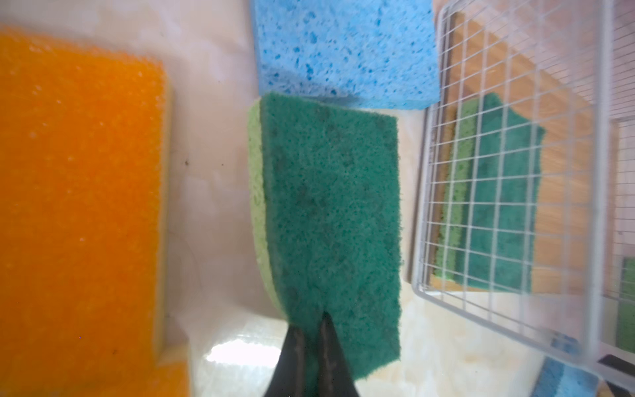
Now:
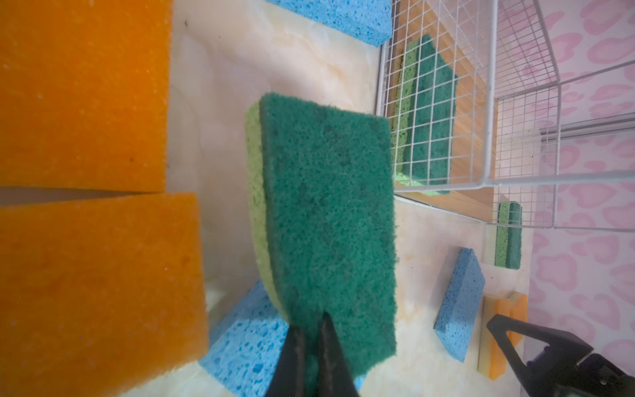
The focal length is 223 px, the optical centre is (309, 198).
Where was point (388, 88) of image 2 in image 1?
[436, 163]
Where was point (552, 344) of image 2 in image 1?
out of view
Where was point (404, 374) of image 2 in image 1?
out of view
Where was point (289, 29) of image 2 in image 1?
hidden
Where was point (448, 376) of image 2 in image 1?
out of view
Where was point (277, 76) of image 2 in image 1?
hidden
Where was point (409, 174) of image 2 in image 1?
[464, 285]
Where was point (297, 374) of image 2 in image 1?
on the gripper
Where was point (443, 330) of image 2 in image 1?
out of view
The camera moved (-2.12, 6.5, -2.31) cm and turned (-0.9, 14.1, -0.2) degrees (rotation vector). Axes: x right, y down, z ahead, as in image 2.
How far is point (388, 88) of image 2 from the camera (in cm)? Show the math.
Same point in image 1: (436, 163)
Lens distortion: small, but non-square pixels can throw off triangulation
Estimated depth ≈ 19.9 cm
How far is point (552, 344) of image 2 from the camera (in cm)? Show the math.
Same point in image 1: out of view, so can't triangulate
Estimated depth ≈ 19.6 cm
